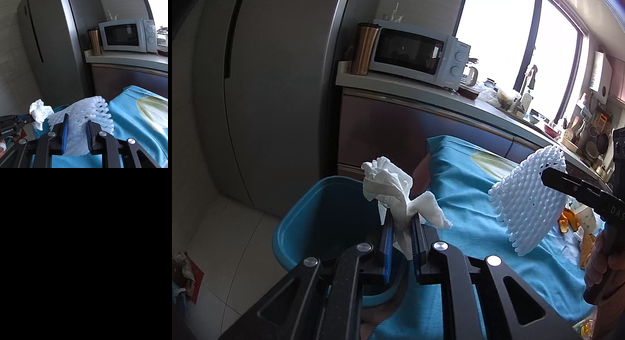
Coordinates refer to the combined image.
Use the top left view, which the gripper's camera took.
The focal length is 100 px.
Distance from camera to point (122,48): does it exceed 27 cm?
yes
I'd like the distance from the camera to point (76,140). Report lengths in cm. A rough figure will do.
Its depth is about 11 cm.
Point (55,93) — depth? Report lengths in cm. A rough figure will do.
Estimated at 110 cm.
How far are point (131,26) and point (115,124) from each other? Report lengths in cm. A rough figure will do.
The distance is about 64 cm.
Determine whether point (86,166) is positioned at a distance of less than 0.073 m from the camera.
no
